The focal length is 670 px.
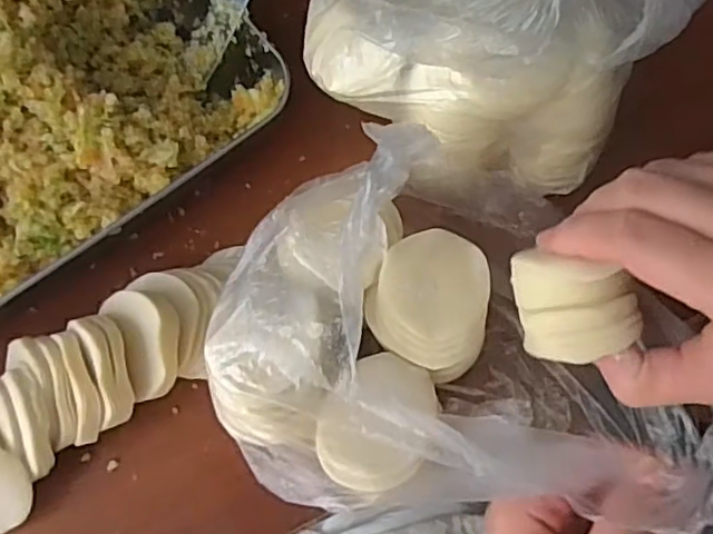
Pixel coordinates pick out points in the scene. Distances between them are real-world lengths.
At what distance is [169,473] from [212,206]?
0.129 m

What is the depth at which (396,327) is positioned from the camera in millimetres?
287

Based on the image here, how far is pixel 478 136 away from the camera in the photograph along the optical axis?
0.270 m

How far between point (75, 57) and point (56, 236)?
0.101 meters

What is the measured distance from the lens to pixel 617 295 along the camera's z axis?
256 mm

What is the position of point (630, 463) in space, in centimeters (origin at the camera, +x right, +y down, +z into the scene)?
(11.5, 8.0, 29.4)

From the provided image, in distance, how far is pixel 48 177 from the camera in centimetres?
31.2

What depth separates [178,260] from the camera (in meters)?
0.353

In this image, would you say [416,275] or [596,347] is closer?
[596,347]

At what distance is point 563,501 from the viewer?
295 millimetres

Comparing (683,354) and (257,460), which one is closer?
(683,354)

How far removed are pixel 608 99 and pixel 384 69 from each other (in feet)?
0.316

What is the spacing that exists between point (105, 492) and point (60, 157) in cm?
15.2

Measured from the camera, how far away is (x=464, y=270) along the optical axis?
0.290m

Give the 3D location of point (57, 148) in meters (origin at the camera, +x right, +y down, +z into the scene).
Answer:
(-0.139, -0.057, 0.313)

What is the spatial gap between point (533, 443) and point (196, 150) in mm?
208

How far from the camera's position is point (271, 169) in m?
0.359

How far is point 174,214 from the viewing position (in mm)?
358

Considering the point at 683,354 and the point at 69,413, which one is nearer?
the point at 683,354

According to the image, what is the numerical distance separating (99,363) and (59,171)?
0.299ft

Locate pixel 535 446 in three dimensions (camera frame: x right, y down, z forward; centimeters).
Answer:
(7.7, 7.4, 30.1)
